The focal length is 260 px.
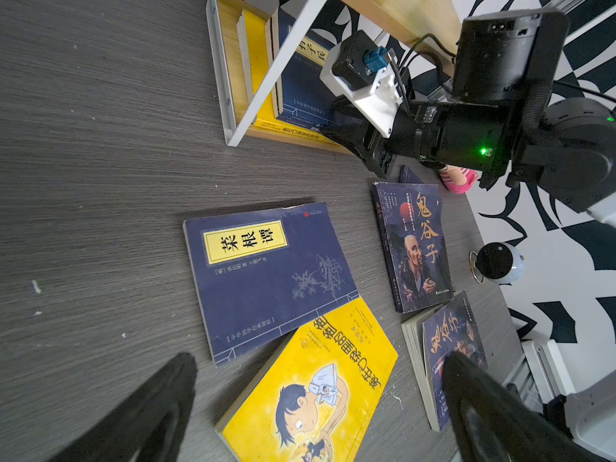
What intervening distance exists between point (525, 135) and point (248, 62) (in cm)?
29.6

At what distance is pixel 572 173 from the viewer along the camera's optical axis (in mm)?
191

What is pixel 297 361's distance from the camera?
11.11 inches

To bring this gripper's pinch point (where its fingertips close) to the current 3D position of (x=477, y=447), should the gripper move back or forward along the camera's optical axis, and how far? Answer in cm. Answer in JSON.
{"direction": "back", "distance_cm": 1.7}

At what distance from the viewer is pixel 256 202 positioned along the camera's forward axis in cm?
32.6

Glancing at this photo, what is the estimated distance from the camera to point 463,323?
1.597ft

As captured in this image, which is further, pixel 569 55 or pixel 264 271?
pixel 569 55

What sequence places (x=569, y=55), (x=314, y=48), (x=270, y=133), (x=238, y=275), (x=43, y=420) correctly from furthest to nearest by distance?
(x=569, y=55) → (x=314, y=48) → (x=270, y=133) → (x=238, y=275) → (x=43, y=420)

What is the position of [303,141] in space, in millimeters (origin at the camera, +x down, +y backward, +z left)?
(-116, -354, 5)

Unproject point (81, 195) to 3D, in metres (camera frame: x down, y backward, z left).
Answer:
(-0.029, -0.228, 0.193)

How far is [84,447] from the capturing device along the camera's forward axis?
5.9 centimetres

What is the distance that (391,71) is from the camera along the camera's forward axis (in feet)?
0.794

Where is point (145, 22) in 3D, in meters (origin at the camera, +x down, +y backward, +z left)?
(-0.230, -0.303, 0.191)

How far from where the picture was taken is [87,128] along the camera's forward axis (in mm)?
243

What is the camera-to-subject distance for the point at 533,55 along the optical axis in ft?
0.599

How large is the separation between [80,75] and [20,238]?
152 mm

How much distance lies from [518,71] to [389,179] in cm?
33.1

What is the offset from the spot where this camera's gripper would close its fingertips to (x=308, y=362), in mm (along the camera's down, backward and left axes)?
(88, -193, 1)

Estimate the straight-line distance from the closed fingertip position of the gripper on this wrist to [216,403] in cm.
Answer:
19.9

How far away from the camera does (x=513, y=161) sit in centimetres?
21.6

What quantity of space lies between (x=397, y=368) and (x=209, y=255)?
0.311m

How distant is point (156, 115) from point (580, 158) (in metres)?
0.386

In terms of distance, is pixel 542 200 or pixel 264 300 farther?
pixel 542 200

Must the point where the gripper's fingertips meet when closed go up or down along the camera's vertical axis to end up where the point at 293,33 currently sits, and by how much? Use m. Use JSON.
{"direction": "up", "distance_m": 0.186}

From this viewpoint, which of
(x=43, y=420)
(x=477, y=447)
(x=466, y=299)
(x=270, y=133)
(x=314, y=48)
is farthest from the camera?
(x=466, y=299)

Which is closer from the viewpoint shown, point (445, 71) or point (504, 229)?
point (445, 71)

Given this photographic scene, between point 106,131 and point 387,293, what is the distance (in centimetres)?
40.7
